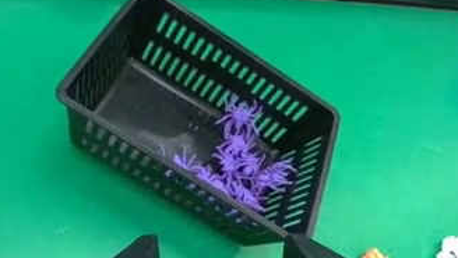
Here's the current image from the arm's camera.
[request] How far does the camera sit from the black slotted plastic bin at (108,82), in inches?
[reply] 11.3 inches
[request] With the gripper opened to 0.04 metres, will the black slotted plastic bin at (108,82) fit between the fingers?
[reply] nope
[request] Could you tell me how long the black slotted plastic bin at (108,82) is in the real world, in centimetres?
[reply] 15.5 centimetres
